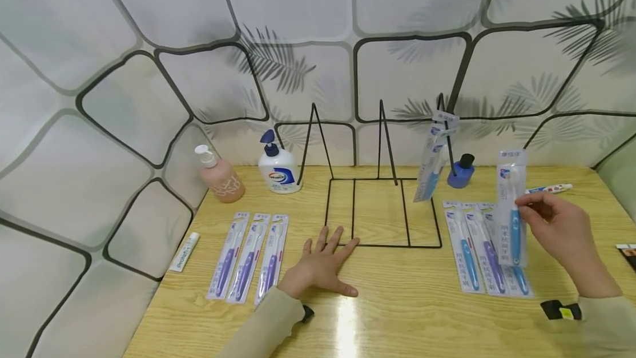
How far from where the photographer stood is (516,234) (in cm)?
45.7

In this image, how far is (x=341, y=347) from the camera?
48.0cm

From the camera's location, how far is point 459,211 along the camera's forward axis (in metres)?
0.623

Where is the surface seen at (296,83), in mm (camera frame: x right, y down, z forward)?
(-43, -207, 535)

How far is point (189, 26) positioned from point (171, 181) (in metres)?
0.344

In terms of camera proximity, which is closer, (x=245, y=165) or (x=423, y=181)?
(x=423, y=181)

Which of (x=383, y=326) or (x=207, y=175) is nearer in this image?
(x=383, y=326)

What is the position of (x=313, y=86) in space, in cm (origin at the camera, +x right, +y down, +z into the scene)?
(-0.8, -20.1, 53.3)

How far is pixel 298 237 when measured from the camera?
632mm

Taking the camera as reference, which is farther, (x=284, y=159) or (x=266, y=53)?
(x=284, y=159)

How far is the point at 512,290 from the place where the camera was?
0.500 meters

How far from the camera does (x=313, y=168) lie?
30.64 inches

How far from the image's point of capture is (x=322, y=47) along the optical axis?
1.531 feet

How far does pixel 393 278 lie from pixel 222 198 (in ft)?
1.545

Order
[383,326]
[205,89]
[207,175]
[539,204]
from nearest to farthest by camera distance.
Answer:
[539,204], [383,326], [205,89], [207,175]

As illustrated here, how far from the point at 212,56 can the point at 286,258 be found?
0.478 meters

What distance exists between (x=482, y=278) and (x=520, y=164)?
25.0 cm

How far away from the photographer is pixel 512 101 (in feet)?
1.721

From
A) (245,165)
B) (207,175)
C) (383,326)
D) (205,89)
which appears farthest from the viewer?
(245,165)

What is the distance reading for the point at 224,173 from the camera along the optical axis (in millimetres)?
654

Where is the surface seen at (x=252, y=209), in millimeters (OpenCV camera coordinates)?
(-166, 85, 703)

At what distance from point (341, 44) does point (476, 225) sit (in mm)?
496

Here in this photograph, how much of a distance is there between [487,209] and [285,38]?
580 millimetres
